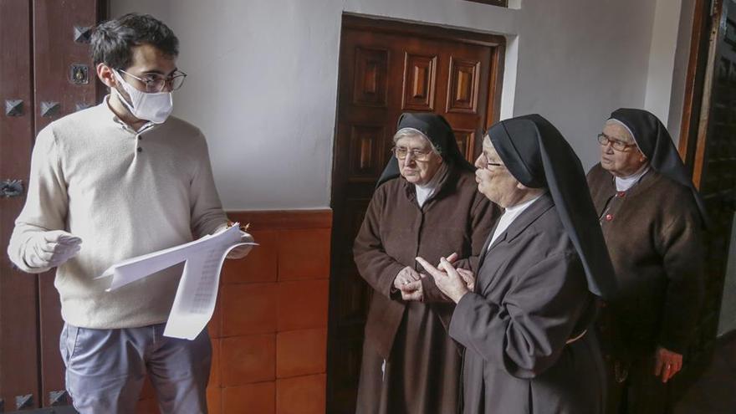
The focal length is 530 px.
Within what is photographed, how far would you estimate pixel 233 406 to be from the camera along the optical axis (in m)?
2.38

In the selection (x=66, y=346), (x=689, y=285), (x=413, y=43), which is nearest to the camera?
(x=66, y=346)

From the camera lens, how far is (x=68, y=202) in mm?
1618

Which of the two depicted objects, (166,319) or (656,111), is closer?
(166,319)

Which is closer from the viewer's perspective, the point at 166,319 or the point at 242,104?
the point at 166,319

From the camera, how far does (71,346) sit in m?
1.64

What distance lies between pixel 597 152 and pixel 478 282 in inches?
81.8

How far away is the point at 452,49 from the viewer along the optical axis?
2.82 metres

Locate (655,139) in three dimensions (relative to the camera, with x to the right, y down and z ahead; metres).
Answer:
(1.23, -0.29, 2.26)

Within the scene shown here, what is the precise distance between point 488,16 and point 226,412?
2.34 m

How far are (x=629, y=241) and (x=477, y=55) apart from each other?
4.22 feet

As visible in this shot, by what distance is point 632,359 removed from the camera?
7.73ft

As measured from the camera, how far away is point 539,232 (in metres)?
1.50

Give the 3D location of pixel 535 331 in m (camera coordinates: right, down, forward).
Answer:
(0.45, 0.33, 1.41)

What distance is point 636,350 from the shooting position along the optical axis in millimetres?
2322

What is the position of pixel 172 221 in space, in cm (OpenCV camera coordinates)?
(-64, 5, 173)

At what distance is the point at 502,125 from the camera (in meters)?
1.58

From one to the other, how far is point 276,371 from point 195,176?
110 cm

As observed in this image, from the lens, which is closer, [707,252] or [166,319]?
[166,319]

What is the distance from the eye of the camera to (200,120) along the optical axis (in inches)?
85.1

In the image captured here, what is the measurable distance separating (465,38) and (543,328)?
1.87 meters

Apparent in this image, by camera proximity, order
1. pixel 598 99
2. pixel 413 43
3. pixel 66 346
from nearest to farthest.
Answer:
1. pixel 66 346
2. pixel 413 43
3. pixel 598 99

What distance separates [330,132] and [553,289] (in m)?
1.36
